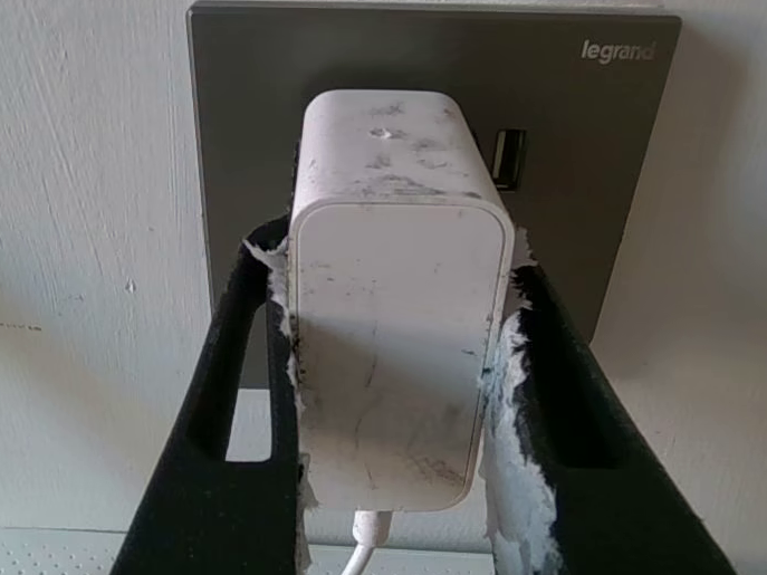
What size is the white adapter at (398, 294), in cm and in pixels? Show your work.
True size ≈ 7.1 cm
Edge pixels: (392, 509), (405, 92)
Size in pixels = sqrt((405 - 392)^2 + (509 - 92)^2) = 417 px
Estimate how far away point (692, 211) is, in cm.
16.6
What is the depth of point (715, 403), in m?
0.198
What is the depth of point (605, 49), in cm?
13.6
